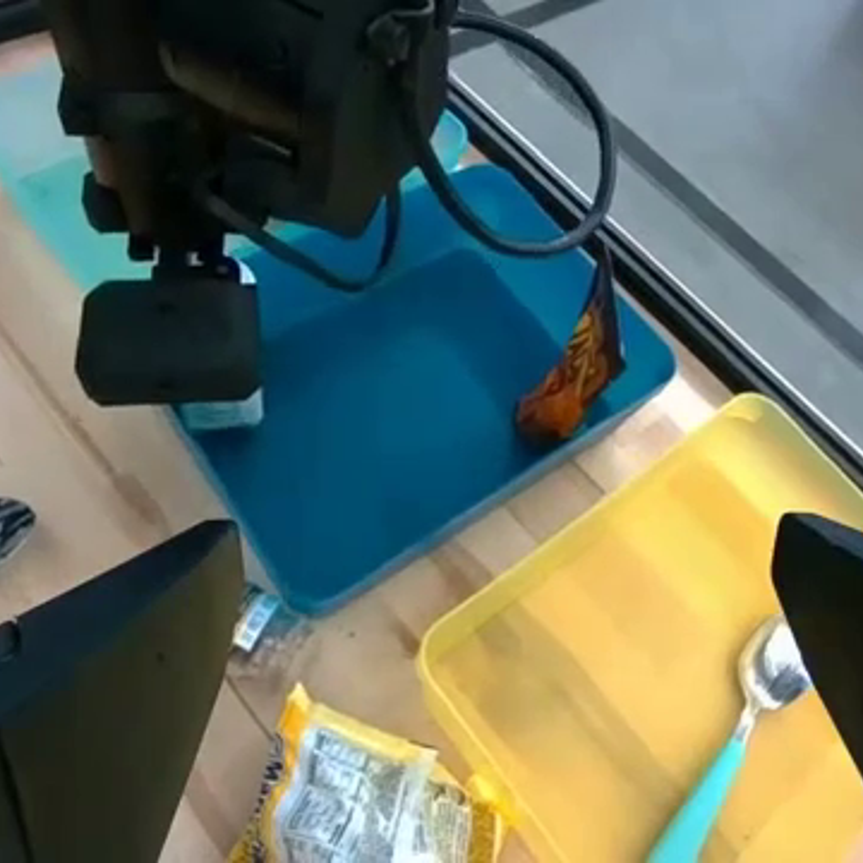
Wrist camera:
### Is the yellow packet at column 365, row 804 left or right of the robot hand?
left

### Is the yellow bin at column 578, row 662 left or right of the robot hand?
right

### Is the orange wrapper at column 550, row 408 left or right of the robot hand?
right

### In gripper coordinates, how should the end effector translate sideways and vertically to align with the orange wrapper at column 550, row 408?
4.2 cm right / 8.8 cm down

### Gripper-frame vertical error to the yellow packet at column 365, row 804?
20.9 cm down

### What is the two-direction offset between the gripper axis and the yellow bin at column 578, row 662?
5.6 cm right / 21.0 cm down

